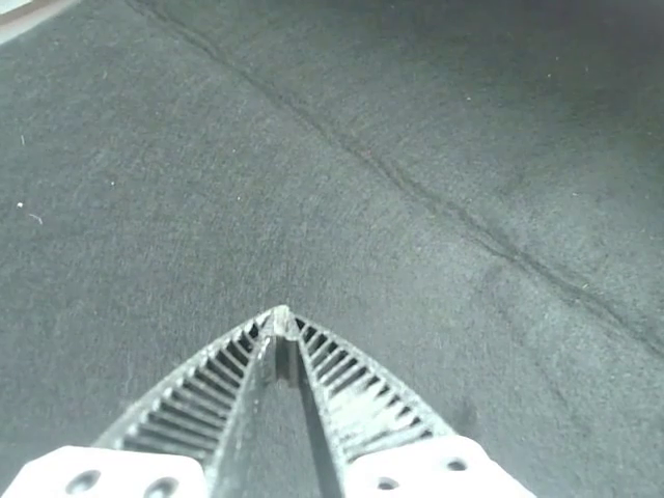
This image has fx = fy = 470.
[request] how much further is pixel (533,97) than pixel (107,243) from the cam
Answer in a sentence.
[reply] It's 5.6 cm deeper.
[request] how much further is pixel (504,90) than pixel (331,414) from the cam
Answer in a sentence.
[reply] It's 22.0 cm deeper.
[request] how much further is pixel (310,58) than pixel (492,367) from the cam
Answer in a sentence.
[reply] It's 11.0 cm deeper.
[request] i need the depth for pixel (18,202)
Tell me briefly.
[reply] Looks like 26.5 cm.
